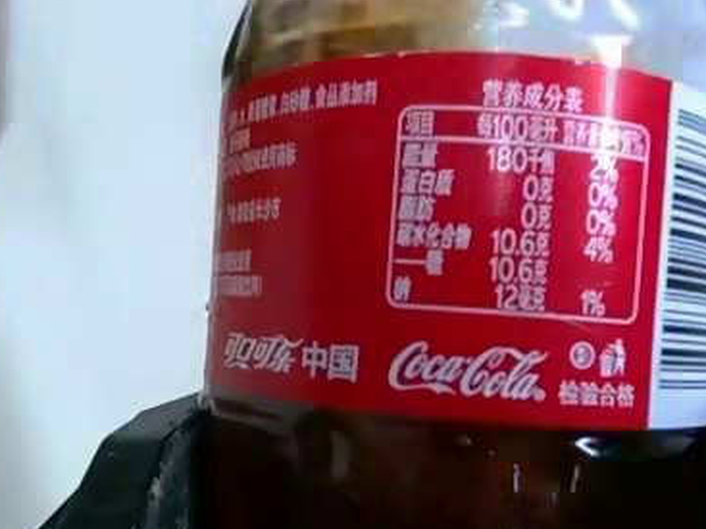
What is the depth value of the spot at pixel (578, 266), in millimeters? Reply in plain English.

The spot at pixel (578, 266) sits 66 millimeters from the camera.

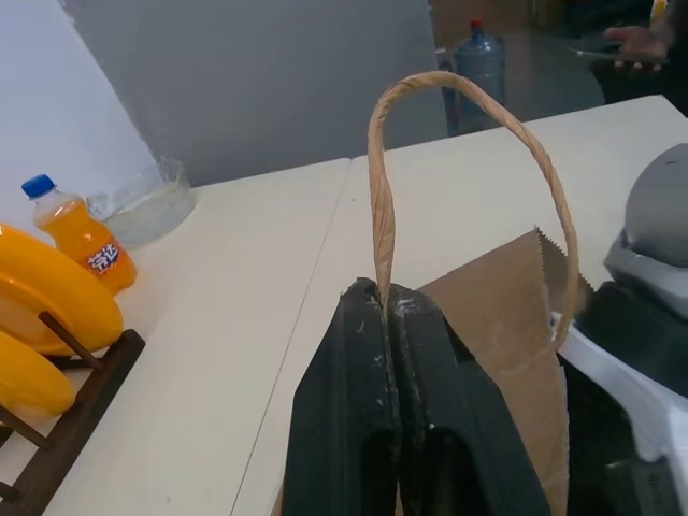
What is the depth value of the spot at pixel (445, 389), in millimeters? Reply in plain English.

The spot at pixel (445, 389) sits 61 millimeters from the camera.

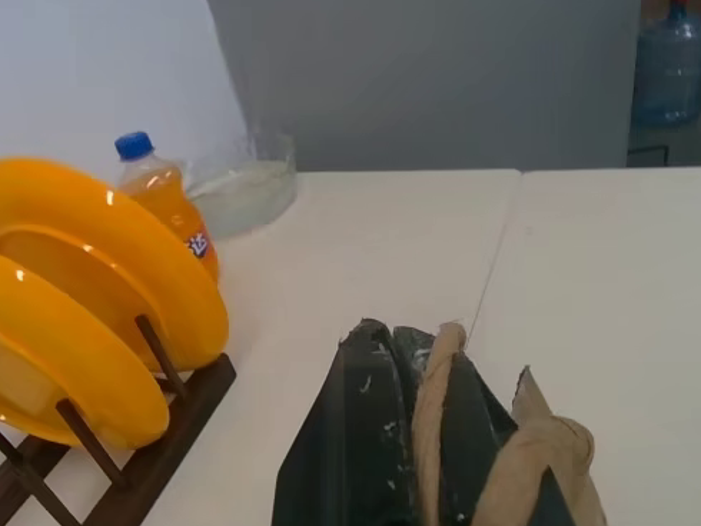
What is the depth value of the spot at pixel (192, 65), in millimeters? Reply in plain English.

The spot at pixel (192, 65) sits 760 millimeters from the camera.

